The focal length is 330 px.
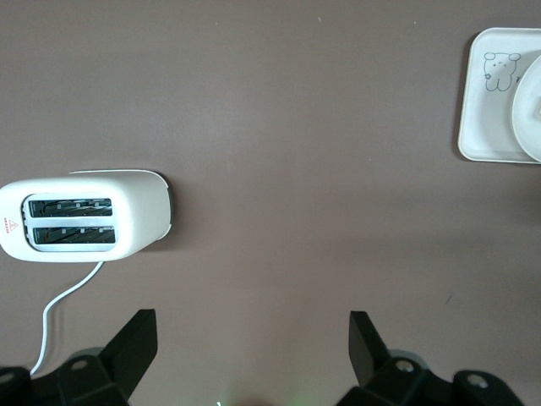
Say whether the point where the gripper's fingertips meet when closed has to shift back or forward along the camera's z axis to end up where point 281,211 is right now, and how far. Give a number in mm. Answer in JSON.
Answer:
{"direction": "forward", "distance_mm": 460}

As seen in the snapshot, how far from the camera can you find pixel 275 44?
0.579m

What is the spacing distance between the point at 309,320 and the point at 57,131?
2.011 feet

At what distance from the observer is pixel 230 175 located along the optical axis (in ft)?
2.029

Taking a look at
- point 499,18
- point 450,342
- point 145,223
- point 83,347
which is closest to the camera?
point 145,223

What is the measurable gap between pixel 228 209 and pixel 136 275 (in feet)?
0.770

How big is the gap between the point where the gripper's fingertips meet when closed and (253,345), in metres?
0.552

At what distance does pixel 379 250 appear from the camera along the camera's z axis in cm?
62.6

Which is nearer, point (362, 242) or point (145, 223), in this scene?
point (145, 223)

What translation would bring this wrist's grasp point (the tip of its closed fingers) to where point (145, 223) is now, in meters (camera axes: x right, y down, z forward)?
(-0.192, -0.035, 0.356)

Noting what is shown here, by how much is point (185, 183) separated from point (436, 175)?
46.8 centimetres

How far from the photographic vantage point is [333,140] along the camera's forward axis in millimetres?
600

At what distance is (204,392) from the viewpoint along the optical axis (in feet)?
2.270

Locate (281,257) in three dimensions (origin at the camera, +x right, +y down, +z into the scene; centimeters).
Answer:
(1.5, 9.9, 63.8)

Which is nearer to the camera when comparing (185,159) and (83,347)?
(185,159)

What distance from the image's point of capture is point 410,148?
0.594 meters

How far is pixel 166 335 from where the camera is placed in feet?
2.217

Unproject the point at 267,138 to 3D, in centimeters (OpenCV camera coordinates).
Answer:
(-1.0, -12.6, 60.5)

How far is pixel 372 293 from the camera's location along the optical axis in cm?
64.0

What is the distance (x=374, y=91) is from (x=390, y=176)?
0.155 m

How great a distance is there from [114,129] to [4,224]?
0.783 ft

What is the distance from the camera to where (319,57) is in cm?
57.9

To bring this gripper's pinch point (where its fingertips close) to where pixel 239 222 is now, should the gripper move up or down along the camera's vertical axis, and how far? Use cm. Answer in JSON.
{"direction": "up", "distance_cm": 3.1}

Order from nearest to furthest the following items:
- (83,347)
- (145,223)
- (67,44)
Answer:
(145,223), (67,44), (83,347)

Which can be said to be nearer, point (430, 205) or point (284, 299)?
point (430, 205)

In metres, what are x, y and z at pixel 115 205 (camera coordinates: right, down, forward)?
(-0.228, -0.001, 0.471)

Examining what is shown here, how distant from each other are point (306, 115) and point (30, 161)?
1.773 ft
